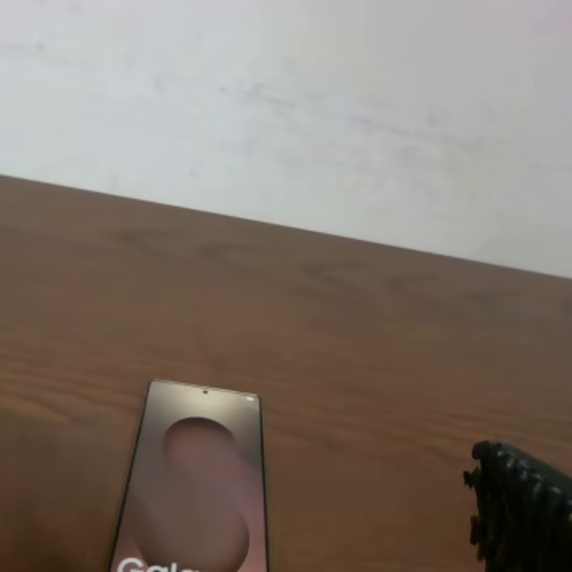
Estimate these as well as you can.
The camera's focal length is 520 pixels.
Seen from the gripper's frame, the fingertips reach the phone seen at (x=191, y=529) by moving 0.8 inches left, 6.3 inches down and 4.5 inches forward.
